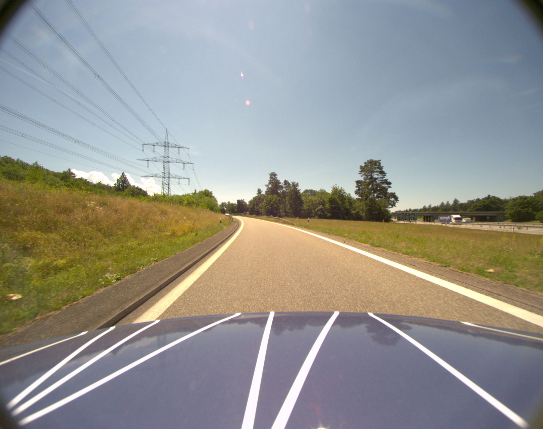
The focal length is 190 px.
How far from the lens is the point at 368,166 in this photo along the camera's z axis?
167ft

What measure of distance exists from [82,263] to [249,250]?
218 inches

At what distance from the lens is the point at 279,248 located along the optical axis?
28.4ft

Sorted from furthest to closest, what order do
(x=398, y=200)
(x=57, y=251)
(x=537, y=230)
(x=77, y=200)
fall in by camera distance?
(x=398, y=200) → (x=537, y=230) → (x=77, y=200) → (x=57, y=251)

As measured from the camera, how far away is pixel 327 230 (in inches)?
630

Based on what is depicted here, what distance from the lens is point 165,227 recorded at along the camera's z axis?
512 inches

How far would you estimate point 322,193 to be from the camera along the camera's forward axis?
64.4m

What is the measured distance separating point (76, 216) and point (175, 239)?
13.8ft

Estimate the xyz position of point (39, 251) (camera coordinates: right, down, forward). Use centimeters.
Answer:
(-642, 96, 524)

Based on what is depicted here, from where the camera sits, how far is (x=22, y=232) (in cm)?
567

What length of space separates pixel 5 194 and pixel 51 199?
109cm

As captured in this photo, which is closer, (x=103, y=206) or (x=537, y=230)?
(x=103, y=206)

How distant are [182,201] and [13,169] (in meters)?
42.1

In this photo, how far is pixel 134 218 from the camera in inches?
428

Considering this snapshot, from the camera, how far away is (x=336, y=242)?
32.9 feet

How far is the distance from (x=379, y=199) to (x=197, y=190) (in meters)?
65.8

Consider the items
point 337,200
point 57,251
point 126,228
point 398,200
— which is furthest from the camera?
point 398,200

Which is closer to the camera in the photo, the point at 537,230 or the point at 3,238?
the point at 3,238

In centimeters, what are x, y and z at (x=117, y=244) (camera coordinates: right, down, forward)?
(-661, 119, 811)

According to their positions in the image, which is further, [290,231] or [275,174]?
[275,174]

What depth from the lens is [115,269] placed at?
543cm

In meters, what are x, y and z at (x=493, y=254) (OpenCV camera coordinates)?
(7.22, 1.25, 6.24)

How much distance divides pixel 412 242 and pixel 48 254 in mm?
13262
